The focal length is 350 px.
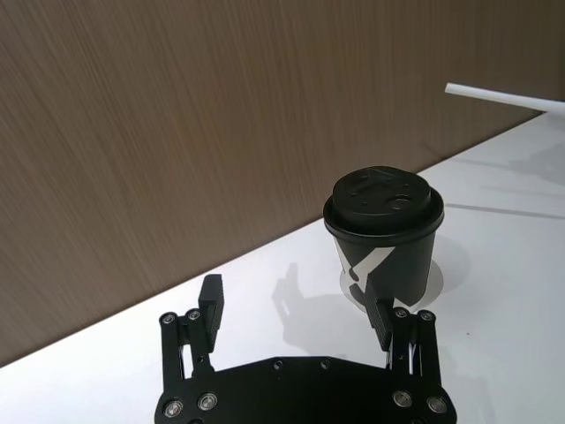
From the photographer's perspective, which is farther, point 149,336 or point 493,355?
point 149,336

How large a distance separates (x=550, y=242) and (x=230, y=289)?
0.316 meters

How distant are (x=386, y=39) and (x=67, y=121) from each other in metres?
0.339

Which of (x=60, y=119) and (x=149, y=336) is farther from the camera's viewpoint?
(x=149, y=336)

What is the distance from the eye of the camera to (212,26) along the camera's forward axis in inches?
12.10

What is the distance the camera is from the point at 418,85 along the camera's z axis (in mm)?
442

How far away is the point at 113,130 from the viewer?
11.93 inches

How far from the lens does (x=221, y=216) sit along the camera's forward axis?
38.5 cm

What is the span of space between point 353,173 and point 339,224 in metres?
0.055

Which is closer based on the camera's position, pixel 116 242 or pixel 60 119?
pixel 60 119

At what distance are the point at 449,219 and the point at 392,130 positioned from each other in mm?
139

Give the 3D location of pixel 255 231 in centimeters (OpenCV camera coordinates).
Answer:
(-3.1, 2.2, 41.3)

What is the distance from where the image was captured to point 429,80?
1.466 ft

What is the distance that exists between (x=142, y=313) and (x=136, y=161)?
0.156 m

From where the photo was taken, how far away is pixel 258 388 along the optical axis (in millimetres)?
122

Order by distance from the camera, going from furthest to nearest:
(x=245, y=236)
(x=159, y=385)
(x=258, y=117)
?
1. (x=245, y=236)
2. (x=258, y=117)
3. (x=159, y=385)

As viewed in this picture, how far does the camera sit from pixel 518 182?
0.424 meters

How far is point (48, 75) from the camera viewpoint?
26.7cm

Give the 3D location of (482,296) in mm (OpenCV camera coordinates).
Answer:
(168, 69, 288)

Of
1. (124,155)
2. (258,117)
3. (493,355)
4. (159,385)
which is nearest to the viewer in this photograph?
(493,355)

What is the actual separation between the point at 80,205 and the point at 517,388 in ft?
1.205

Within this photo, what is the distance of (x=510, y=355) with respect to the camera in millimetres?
240

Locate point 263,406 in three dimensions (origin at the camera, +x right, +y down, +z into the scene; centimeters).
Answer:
(-0.6, 6.5, 11.6)
